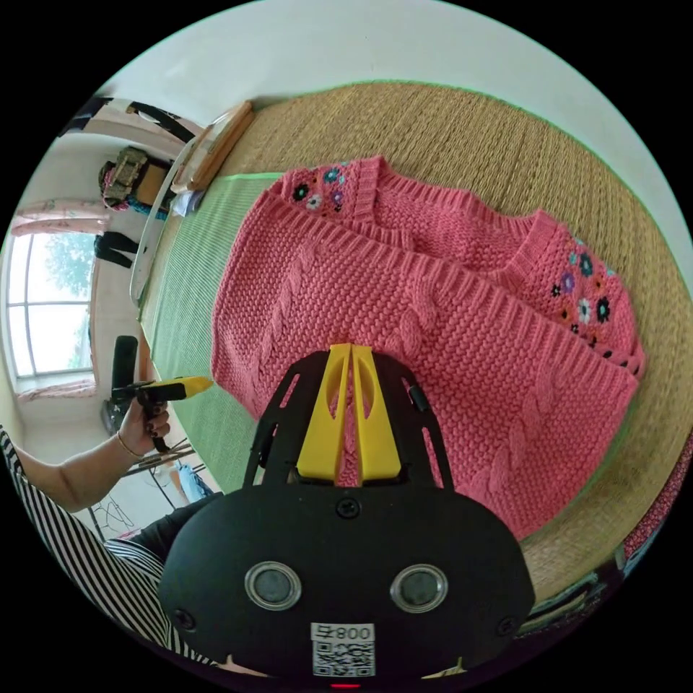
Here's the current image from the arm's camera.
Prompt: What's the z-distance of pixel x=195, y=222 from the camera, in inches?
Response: 19.2 inches

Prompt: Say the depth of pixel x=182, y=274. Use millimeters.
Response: 528 millimeters

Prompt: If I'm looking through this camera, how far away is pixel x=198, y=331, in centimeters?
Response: 47.2 centimeters

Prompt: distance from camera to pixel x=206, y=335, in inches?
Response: 17.7 inches

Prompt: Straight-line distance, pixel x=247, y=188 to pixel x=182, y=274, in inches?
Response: 15.5 inches

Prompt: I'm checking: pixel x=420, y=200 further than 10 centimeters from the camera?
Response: yes

